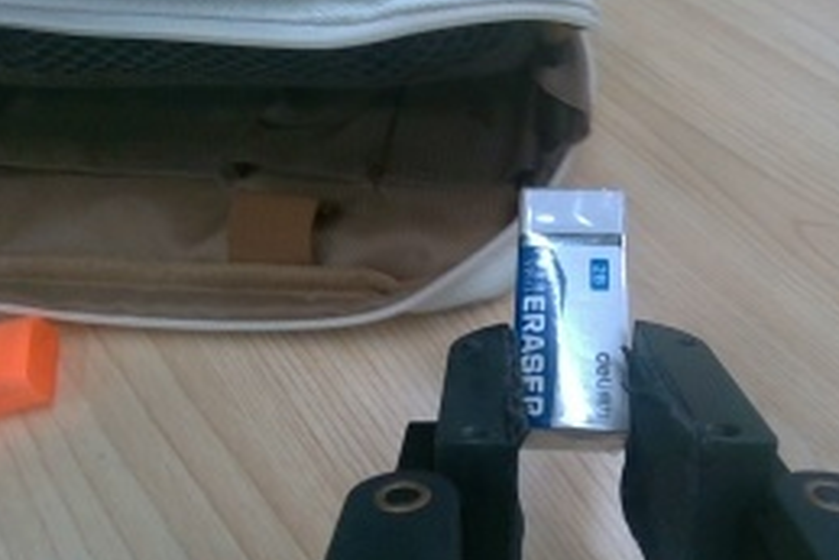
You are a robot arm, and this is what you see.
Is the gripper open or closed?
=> The gripper is closed on an eraser, with its fingers held apart by it.
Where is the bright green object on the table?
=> It's orange, at the left edge.
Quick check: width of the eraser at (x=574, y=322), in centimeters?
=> 1.5 centimetres.
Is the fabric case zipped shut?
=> No, it's open.
